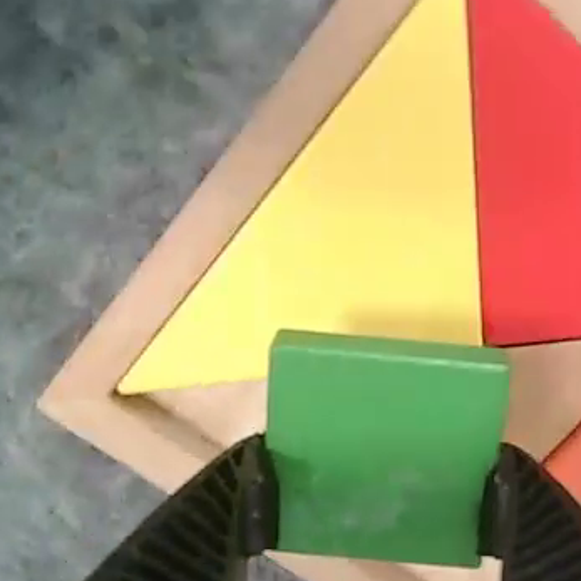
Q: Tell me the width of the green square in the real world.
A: 3.8 cm.
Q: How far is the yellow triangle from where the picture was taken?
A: 14.6 cm.
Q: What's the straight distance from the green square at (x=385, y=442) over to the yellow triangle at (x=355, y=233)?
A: 4.4 cm.
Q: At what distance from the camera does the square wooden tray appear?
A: 14.2 cm.
